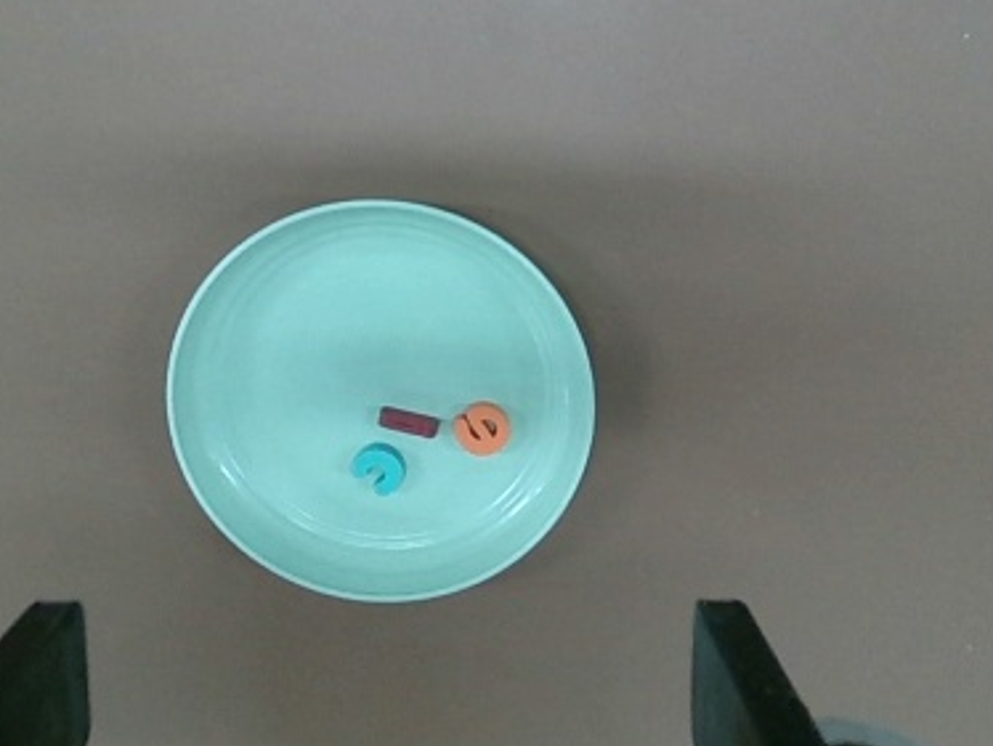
- Side offset from my fingertips to the green plate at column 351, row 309? In centimetres, please. Reply in plain English.
- Estimate: 4.0cm left.
- Please report the distance between the lens and the green plate. In centimetres, please. Reply in plain English.
- Looks like 48.9cm.
